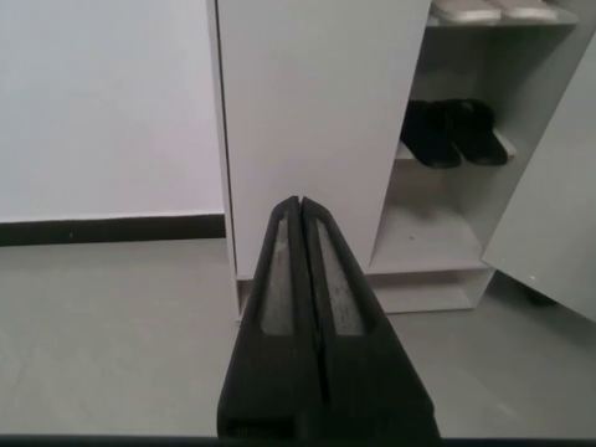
> Checking: how far is the spot at (32, 118) from my camera right now? Tell me briefly.
Estimated at 783 millimeters.
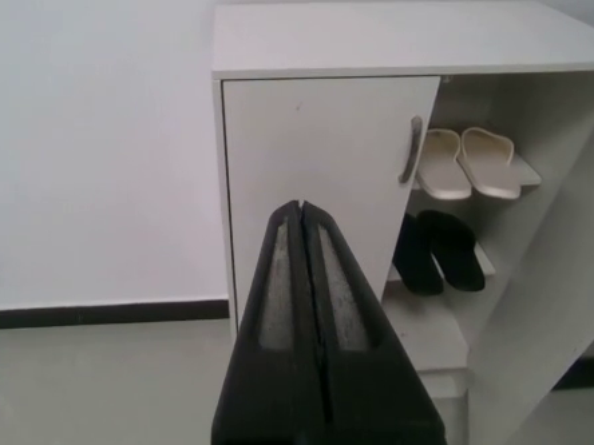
> Checking: how far is the white slippers @ (474, 159) from my camera right now? Tell me briefly.
Estimated at 725 millimeters.
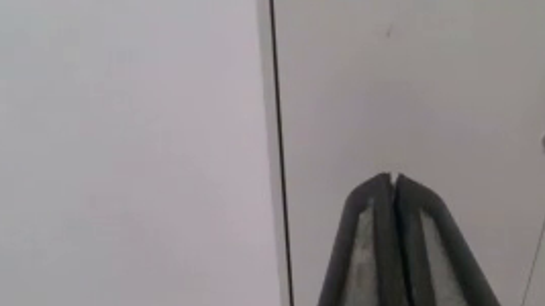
> Checking: how far is the spot at (299, 90) from my camera right now? Tell me briefly.
Estimated at 527 millimeters.
